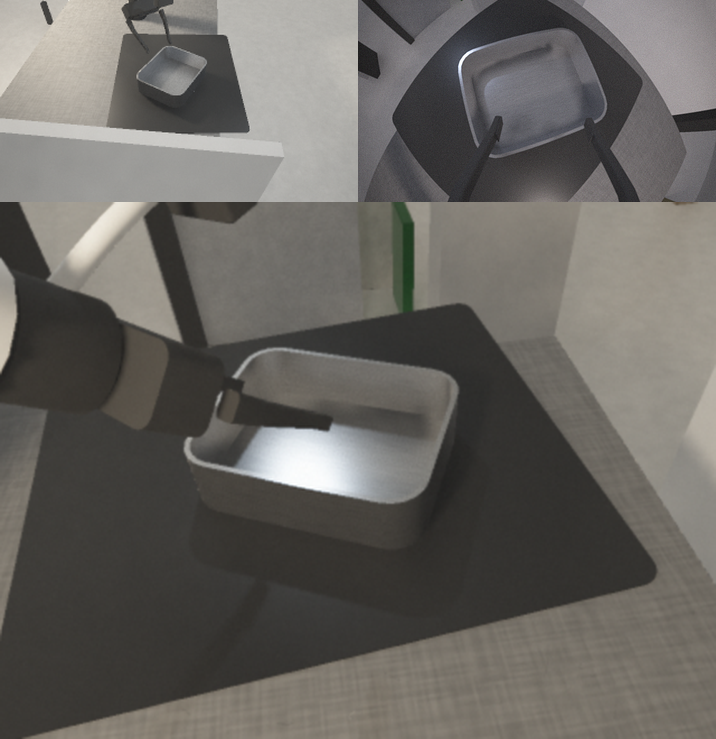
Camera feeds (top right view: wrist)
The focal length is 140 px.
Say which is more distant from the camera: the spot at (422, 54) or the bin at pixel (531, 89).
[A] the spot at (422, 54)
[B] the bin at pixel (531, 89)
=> A
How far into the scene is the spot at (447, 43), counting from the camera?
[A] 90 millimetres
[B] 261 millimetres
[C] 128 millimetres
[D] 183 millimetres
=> B
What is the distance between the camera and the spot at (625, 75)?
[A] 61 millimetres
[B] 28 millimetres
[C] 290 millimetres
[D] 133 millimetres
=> C
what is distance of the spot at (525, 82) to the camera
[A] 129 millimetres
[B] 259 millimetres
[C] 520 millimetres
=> B
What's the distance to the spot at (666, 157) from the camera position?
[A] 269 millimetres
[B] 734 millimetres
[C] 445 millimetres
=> A
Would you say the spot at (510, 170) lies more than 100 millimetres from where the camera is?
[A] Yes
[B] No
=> A
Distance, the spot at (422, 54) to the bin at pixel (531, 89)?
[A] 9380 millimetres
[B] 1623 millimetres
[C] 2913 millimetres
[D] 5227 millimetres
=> B
